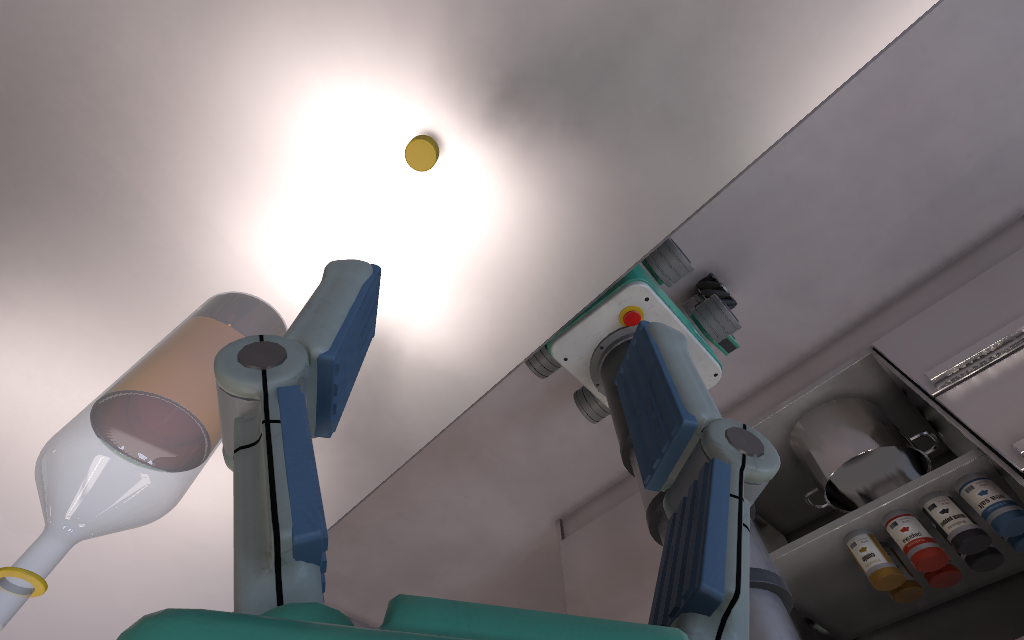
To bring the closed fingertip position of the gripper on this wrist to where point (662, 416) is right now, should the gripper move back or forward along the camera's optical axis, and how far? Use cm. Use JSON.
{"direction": "back", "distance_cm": 1.9}

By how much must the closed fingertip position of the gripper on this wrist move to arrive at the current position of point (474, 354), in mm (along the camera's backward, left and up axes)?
(-223, 26, -19)

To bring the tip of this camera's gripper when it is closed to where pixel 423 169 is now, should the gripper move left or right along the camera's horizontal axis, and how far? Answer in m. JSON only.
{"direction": "left", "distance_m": 0.048}

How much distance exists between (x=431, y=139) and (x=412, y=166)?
1.9cm

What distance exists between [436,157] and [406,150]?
1.7 centimetres

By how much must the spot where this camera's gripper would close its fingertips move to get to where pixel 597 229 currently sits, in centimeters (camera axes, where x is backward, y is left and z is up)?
(-17.5, -5.6, 6.4)

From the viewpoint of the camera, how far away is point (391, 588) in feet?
6.72

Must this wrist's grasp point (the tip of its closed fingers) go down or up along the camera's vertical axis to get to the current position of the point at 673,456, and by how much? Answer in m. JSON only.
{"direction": "down", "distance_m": 0.023}

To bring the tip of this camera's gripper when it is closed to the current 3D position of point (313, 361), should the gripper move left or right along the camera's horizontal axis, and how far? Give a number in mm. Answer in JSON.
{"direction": "left", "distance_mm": 36}

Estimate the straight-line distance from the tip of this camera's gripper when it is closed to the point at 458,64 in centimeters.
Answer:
19.3

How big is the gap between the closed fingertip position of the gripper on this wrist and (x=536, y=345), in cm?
22.1

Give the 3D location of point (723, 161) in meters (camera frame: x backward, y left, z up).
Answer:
(-0.281, -0.125, 0.094)

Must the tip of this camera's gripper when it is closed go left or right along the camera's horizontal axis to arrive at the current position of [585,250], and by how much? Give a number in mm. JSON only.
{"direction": "right", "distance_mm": 49}

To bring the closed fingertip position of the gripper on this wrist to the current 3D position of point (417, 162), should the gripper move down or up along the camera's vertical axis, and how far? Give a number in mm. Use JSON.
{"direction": "up", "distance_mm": 95}

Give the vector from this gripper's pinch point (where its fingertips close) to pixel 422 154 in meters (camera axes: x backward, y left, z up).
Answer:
(-0.136, 0.048, 0.098)

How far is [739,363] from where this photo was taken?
4.756 feet

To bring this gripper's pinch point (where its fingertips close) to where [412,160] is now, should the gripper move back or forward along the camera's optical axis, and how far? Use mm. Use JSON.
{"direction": "forward", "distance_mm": 138}

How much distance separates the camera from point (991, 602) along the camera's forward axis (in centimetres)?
122.3

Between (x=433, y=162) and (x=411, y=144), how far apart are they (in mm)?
15

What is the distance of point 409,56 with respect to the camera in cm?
25.1
